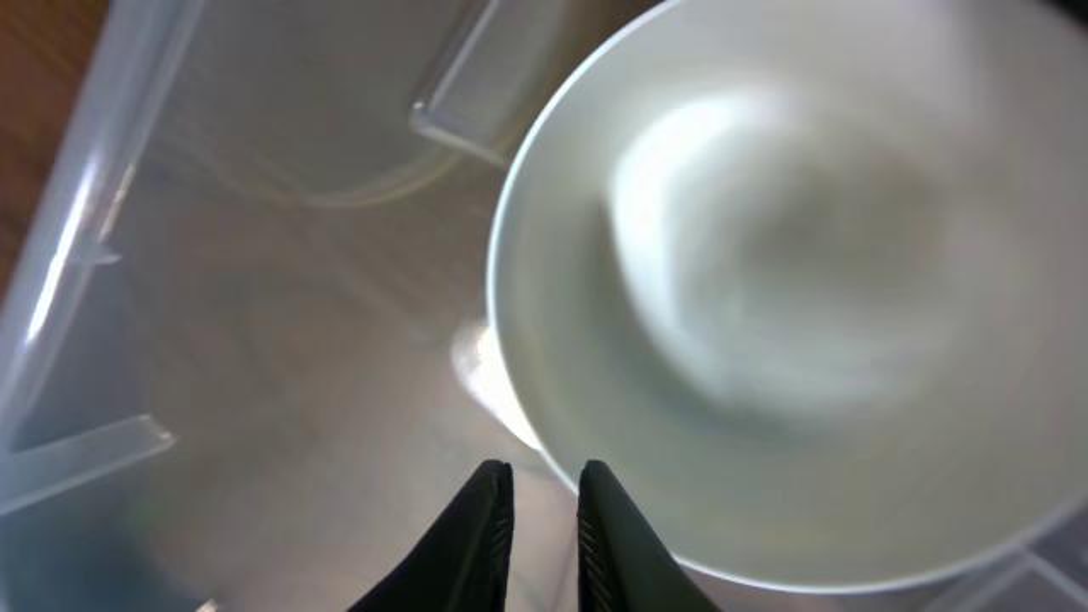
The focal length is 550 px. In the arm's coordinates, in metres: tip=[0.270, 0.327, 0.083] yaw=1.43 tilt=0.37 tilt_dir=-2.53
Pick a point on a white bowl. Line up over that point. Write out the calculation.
White bowl: pixel (787, 279)
Where the gripper would land: (601, 386)
Offset right in the picture ≈ 0.052 m
Offset up in the picture ≈ 0.030 m
Picture right, in the arm's axes = (cos(yaw), sin(yaw)) = (cos(1.43), sin(1.43)) = (0.140, 0.990)
Picture up, in the arm's axes = (-sin(yaw), cos(yaw)) = (-0.990, 0.140)
Move = offset right * picture right + offset up * picture up = 0.052 * (0.140, 0.990) + 0.030 * (-0.990, 0.140) = (-0.022, 0.056) m
Target = tip + move = (0.270, 0.327) + (-0.022, 0.056) = (0.248, 0.383) m
Distance to move = sqrt((-0.022)^2 + 0.056^2) = 0.060 m
Lined up before the move (within 0.02 m)? 0.060 >= 0.02, so no
